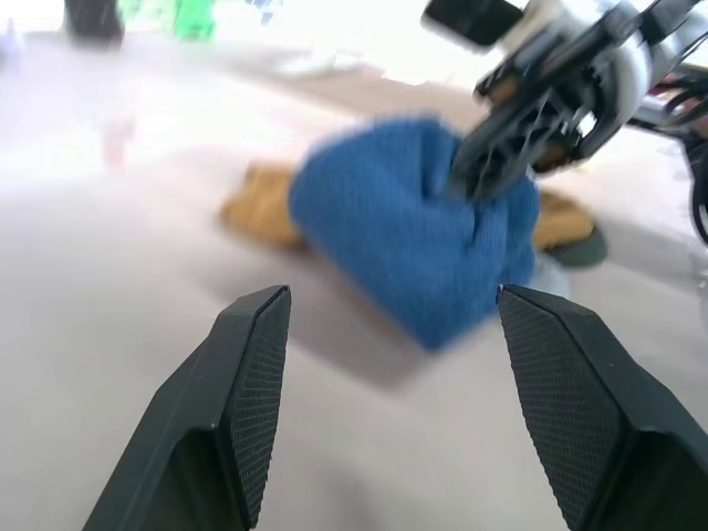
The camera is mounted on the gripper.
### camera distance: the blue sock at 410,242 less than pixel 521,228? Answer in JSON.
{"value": true}

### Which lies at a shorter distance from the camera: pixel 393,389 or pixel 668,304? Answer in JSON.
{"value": "pixel 393,389"}

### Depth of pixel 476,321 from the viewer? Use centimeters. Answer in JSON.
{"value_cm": 16.2}

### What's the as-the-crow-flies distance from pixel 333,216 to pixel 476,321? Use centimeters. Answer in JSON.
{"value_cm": 6.5}

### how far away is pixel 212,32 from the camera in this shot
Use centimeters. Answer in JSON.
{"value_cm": 65.5}

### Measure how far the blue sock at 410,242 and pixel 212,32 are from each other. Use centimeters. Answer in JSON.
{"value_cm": 65.3}

